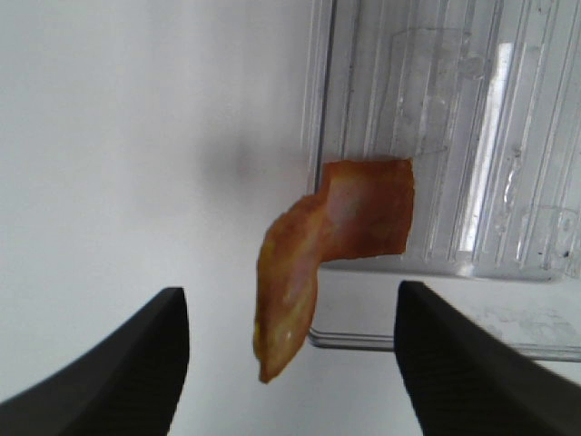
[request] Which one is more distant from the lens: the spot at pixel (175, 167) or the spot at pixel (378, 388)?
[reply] The spot at pixel (378, 388)
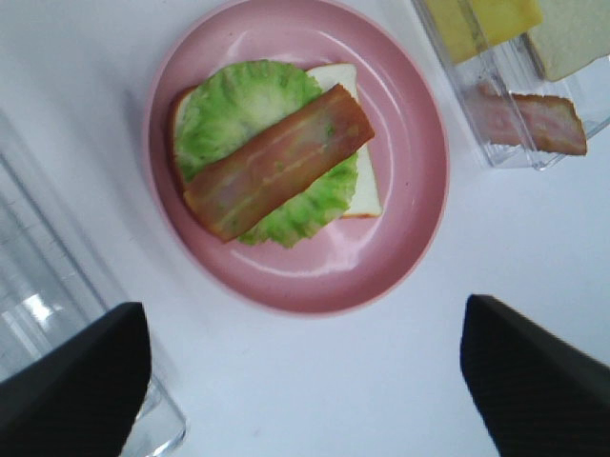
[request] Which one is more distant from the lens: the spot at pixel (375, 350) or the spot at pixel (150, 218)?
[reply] The spot at pixel (375, 350)
